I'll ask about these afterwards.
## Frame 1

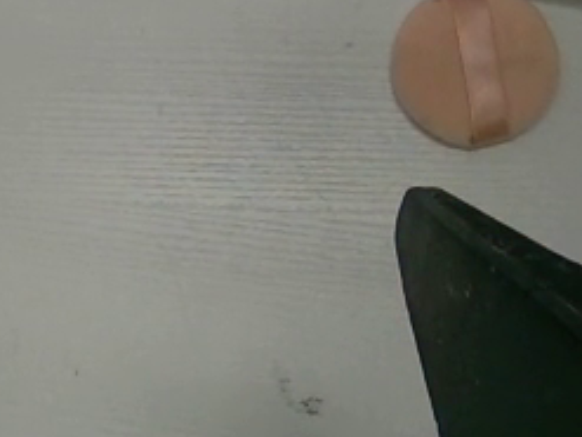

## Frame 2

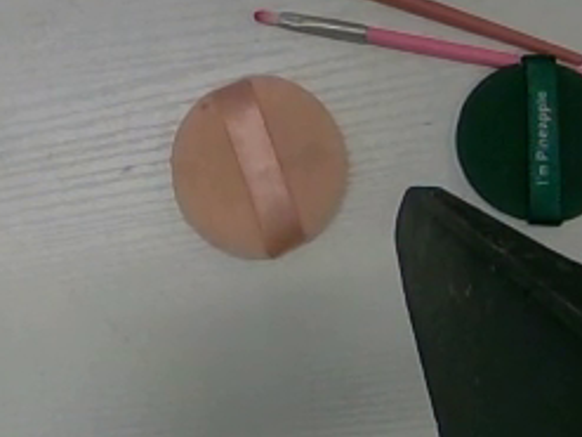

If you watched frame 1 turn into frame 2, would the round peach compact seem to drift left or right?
left
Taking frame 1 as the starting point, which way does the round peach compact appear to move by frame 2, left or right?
left
